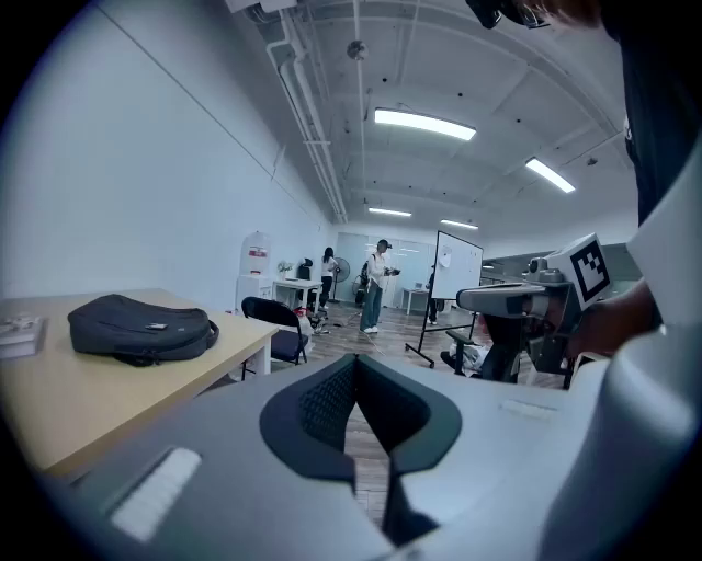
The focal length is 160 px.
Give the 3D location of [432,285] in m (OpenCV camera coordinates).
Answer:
(0.957, 0.114, 1.850)

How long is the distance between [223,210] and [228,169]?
1.241ft

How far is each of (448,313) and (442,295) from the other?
3000 mm

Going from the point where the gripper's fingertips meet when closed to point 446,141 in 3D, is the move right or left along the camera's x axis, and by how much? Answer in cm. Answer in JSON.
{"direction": "right", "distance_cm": 163.2}

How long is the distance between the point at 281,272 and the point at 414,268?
11.572 feet

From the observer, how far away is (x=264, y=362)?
574 millimetres

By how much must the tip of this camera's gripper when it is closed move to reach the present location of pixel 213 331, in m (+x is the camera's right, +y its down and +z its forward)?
(-0.459, 0.129, 0.325)

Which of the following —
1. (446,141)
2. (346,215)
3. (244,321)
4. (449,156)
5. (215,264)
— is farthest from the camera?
(346,215)

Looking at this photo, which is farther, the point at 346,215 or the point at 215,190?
the point at 346,215

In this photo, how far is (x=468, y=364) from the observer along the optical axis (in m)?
0.885

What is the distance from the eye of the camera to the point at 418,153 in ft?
8.757

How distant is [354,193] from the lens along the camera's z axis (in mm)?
4461

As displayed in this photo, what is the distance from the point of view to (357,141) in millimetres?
2621

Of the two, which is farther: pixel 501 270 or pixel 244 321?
pixel 501 270

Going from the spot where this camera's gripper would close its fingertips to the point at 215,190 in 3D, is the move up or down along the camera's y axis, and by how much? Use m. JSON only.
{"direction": "up", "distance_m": 0.759}

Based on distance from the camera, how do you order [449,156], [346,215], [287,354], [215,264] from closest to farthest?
[287,354] < [215,264] < [449,156] < [346,215]

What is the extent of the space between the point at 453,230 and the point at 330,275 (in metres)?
3.833

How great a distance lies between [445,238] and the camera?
187.5 centimetres

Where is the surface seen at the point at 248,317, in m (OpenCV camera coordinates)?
(-0.725, 0.292, 1.042)

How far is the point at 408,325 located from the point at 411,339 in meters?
0.701

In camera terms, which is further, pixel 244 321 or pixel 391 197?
pixel 391 197

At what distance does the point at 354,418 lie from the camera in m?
1.000

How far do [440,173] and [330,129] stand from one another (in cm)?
255.0

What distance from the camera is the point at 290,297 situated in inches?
110.65

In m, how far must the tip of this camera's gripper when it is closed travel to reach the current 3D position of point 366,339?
2.475

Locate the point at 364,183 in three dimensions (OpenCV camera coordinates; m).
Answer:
(0.299, -2.130, 3.533)

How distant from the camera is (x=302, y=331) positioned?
1686mm
